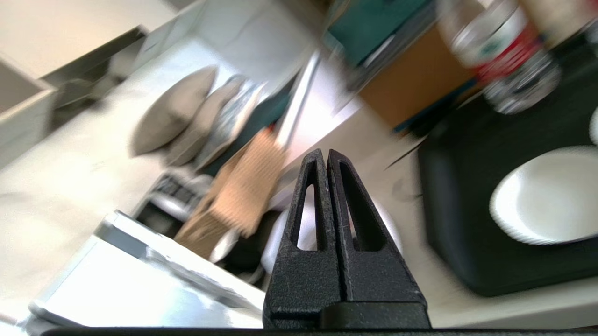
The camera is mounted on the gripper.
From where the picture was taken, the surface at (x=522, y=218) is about 318 mm away.
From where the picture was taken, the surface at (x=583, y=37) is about 380 mm away.
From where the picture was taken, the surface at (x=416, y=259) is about 409 mm away.
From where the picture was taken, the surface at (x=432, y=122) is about 543 mm away.
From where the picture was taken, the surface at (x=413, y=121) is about 561 mm away.
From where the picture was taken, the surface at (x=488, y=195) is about 378 mm away.
